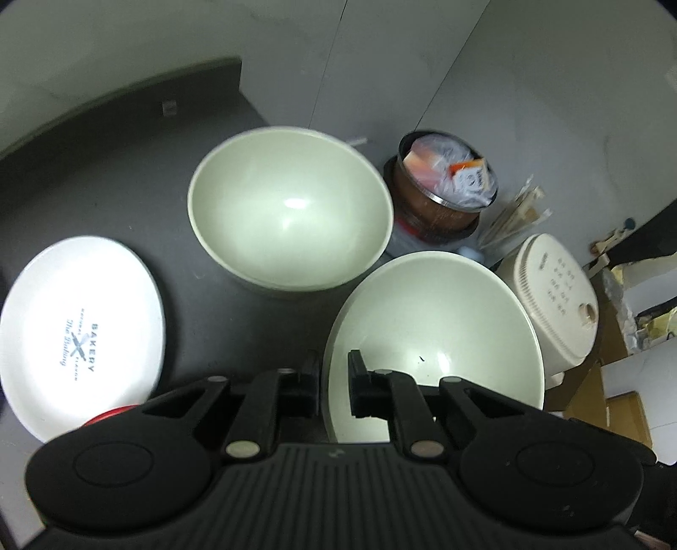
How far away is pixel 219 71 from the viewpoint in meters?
0.33

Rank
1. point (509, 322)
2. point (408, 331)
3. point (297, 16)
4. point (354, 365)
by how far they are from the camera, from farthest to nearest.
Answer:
point (297, 16), point (408, 331), point (509, 322), point (354, 365)

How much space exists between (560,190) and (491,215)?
18.3 centimetres

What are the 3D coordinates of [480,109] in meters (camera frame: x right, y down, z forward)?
(0.346, -0.415, 0.618)

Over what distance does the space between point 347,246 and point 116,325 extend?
20.4 centimetres

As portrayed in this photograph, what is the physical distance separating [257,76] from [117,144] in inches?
8.81

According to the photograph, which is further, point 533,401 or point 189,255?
point 189,255

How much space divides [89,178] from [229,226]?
19.5 centimetres

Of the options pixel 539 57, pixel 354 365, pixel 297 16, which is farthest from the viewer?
pixel 539 57

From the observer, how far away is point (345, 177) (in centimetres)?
25.9

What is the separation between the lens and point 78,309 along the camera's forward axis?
0.20 metres

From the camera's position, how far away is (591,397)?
56.9 centimetres

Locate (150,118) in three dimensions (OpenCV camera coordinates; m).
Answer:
(-0.233, -0.208, 0.311)

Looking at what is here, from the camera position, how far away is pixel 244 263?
0.860 ft

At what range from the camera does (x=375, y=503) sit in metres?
0.04

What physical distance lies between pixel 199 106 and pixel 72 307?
28.7cm

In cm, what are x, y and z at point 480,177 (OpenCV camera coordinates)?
(29.2, -21.1, 56.5)

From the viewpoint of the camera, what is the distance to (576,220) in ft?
1.81

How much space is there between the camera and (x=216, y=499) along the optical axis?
43 mm

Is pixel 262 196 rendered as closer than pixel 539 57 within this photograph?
Yes

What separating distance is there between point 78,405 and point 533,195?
702mm

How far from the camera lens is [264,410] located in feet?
0.25
